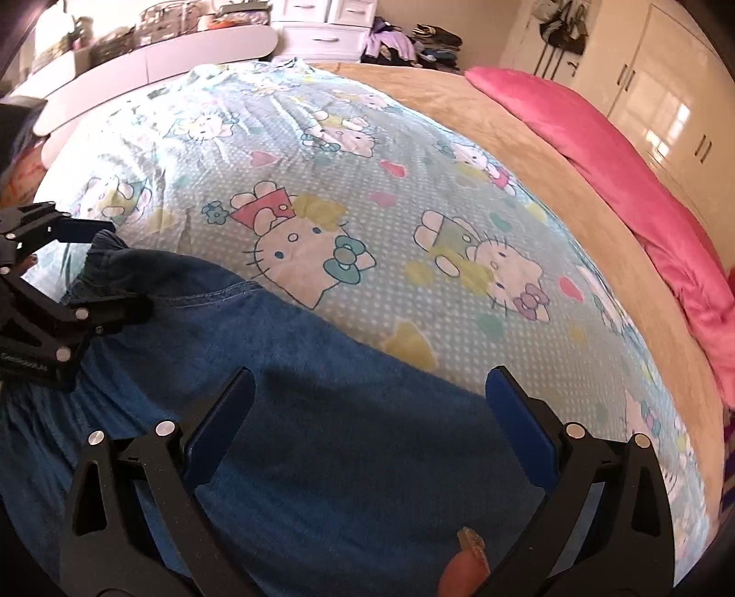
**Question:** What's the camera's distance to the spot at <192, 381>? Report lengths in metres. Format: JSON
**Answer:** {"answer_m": 0.115}

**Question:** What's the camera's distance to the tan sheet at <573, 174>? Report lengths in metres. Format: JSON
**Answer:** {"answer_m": 0.482}

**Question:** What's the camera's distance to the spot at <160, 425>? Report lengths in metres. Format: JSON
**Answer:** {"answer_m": 0.060}

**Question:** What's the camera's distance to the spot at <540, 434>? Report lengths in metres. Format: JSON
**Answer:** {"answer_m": 0.063}

